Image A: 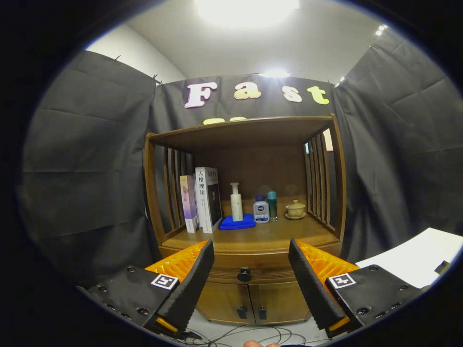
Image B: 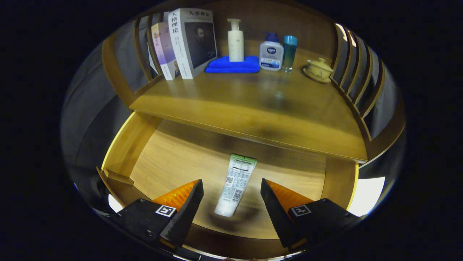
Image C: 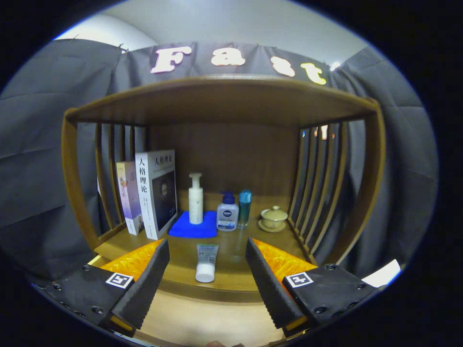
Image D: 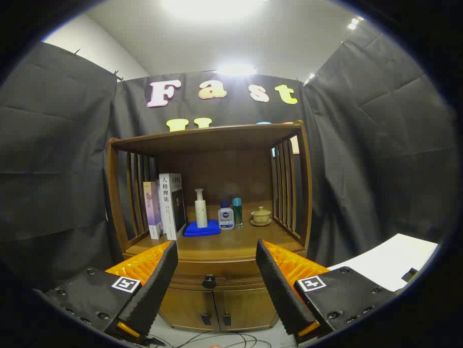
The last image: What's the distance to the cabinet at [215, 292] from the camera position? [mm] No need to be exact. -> 342 mm
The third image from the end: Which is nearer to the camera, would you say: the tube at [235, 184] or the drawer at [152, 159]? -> the tube
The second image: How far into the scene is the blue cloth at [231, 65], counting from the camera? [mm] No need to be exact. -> 240 mm
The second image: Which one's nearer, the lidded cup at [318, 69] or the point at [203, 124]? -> the point at [203, 124]
